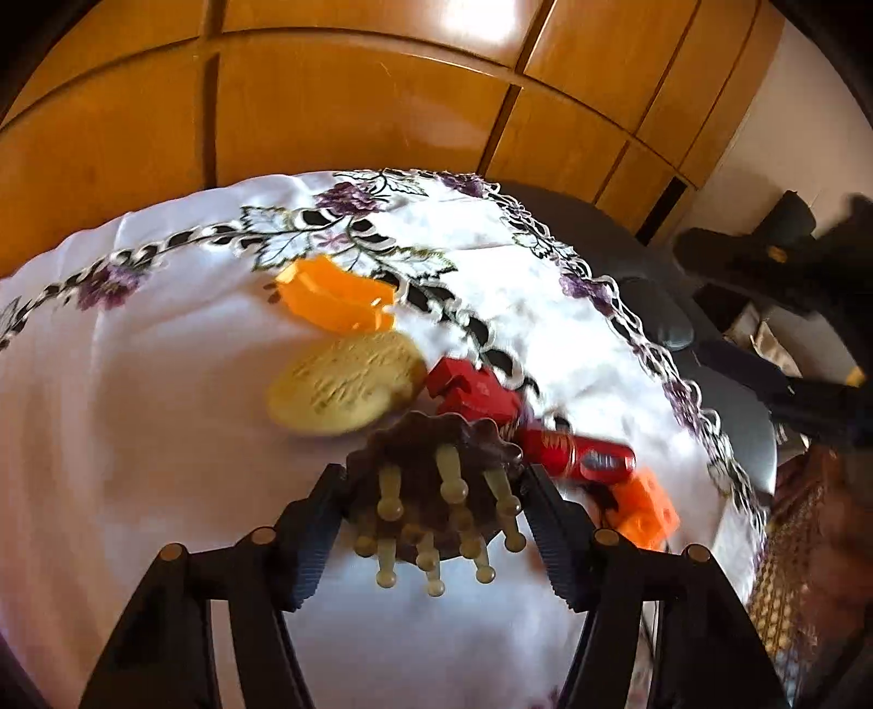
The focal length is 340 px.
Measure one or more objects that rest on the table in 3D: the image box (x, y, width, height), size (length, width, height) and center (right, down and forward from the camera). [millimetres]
1. yellow oval soap bar: [267, 331, 161, 104]; [68, 38, 23]; [-38, 14, 140] mm

